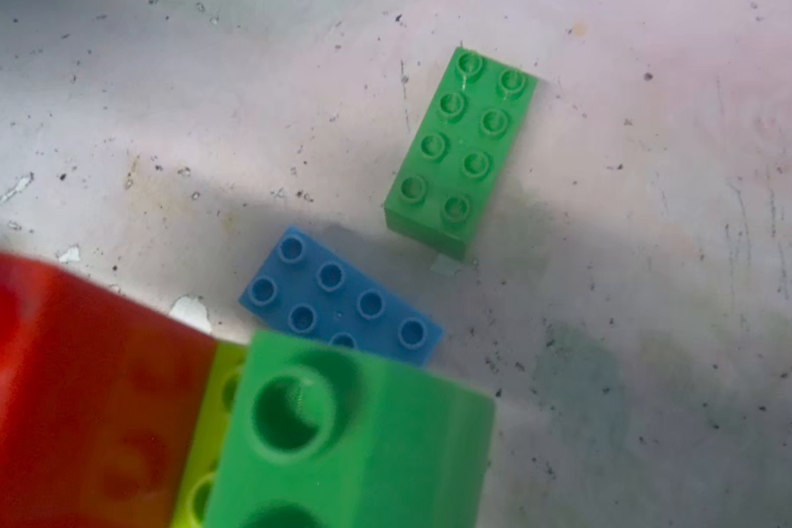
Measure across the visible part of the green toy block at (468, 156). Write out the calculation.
Real size: about 3.1 cm
Edges: (417, 134), (501, 170)
Apparent size = sqrt((501 - 417)^2 + (170 - 134)^2) = 91 px
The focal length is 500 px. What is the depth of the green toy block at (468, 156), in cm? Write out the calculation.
Depth = focal length * real size / apparent size = 500 * 3.1 / 91 = 17.0 cm
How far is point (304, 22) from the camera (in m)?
0.212
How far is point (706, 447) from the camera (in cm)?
17.2
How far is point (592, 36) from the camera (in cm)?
20.4
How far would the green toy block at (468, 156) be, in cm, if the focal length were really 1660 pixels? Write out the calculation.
Depth = focal length * real size / apparent size = 1660 * 3.1 / 91 = 56.5 cm
